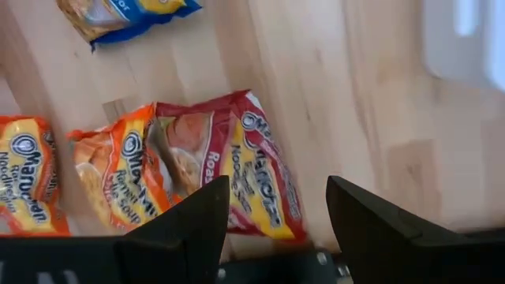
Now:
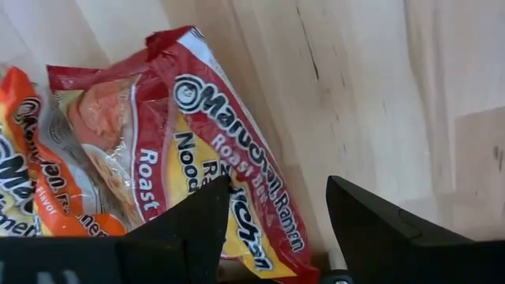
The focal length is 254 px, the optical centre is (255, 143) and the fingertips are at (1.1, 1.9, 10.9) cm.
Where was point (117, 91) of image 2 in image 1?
[200, 119]
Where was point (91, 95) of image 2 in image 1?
[183, 120]
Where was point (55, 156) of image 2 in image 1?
[153, 153]
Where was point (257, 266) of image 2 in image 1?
[272, 225]
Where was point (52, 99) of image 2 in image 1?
[156, 121]
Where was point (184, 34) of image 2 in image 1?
[247, 92]
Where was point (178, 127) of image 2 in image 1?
[233, 141]
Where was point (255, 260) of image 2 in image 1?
[271, 220]
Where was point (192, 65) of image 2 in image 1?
[251, 107]
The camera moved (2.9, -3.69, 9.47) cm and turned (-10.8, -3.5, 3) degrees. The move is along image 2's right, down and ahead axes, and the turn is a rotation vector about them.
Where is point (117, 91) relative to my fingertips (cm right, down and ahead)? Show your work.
Same point in image 1: (200, 119)
Lens distortion: small
Corrected for the turn = (200, 119) rotated by (10.8, 3.5, -3) degrees = (212, 72)
Shift in x = 212 − 117 = 95 px
Pixels from centre = 212 − 255 = -43 px
Depth = (focal length × move right − pixels from centre × move ahead) / shift = (254 × 2.9 − (-43) × 9.47) / 95 = (736.6 − (-407.21)) / 95 = 1143.81 / 95 = 12.0 cm
Right of the camera = (x − centre x) × depth / focal length = (117 − 255) × 12.0 / 254 = -6.5 cm
Down from the camera = (y − centre y) × depth / focal length = (91 − 143) × 12.0 / 254 = -2.5 cm
Offset = (right, down, depth) − fingertips = (-6.5, -2.5, 12.0) − (1.1, 1.9, 10.9) = (-7.6, -4.4, 1.1) cm
Is that point where the fingertips would close? no
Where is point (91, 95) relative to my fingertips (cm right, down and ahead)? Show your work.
Same point in image 1: (183, 120)
Lens distortion: small
Corrected for the turn = (183, 120) rotated by (10.8, 3.5, -3) degrees = (195, 75)
Shift in x = 195 − 91 = 104 px
Pixels from centre = 195 − 255 = -60 px
Depth = (focal length × move right − pixels from centre × move ahead) / shift = (254 × 2.9 − (-60) × 9.47) / 104 = (736.6 − (-568.2)) / 104 = 1304.8 / 104 = 12.5 cm
Right of the camera = (x − centre x) × depth / focal length = (91 − 255) × 12.5 / 254 = -8.1 cm
Down from the camera = (y − centre y) × depth / focal length = (95 − 143) × 12.5 / 254 = -2.4 cm
Offset = (right, down, depth) − fingertips = (-8.1, -2.4, 12.5) − (1.1, 1.9, 10.9) = (-9.2, -4.3, 1.6) cm
Is that point where the fingertips would close? no
